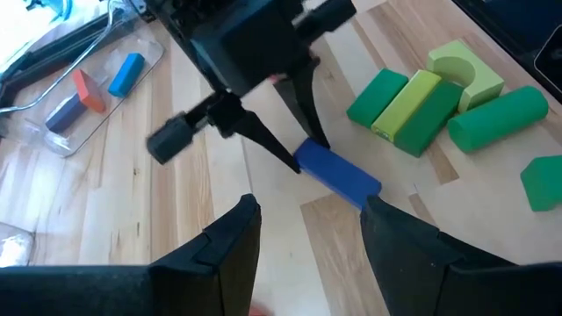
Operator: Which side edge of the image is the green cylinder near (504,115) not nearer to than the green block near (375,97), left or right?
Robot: left
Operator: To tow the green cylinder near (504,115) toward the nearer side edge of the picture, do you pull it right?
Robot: yes
